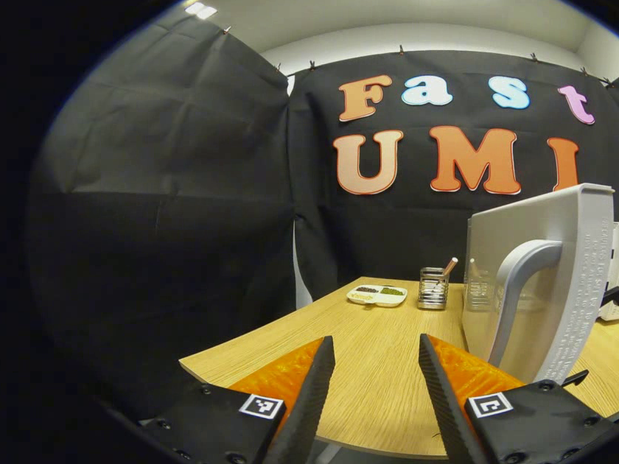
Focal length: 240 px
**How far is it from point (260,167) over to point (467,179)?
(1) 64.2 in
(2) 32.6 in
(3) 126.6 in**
2

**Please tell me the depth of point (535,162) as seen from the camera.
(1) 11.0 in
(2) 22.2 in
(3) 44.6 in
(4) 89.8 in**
2

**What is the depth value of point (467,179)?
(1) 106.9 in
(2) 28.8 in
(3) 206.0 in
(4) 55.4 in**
2

